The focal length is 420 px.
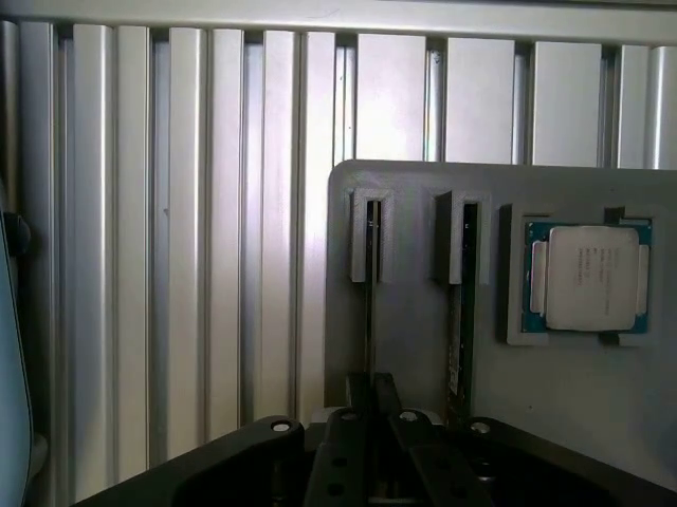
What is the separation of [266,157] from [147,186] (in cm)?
5.3

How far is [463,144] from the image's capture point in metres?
0.183

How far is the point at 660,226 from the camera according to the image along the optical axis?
169 millimetres

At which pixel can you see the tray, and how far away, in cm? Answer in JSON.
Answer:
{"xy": [414, 349], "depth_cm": 17.6}

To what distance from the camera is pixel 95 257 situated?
0.179m

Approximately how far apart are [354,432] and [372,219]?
7.9 cm

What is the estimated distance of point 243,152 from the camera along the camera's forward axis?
0.597 ft

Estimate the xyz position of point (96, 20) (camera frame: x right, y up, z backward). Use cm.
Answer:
(-10.3, 10.2, -17.6)

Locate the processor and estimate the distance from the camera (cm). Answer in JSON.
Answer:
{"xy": [591, 278], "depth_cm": 16.5}

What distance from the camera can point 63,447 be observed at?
179mm

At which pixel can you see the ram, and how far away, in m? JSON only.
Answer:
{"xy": [371, 317], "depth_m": 0.173}

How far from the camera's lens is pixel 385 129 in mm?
181

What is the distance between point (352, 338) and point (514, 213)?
0.274ft

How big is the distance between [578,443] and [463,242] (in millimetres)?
107

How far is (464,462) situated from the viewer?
8.3cm

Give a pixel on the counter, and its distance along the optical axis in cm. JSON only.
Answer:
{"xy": [212, 264], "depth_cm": 18.2}

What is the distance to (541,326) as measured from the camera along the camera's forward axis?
16.7 centimetres

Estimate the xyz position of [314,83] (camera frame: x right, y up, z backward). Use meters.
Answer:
(-0.010, 0.076, -0.181)

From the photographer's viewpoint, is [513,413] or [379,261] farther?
[513,413]
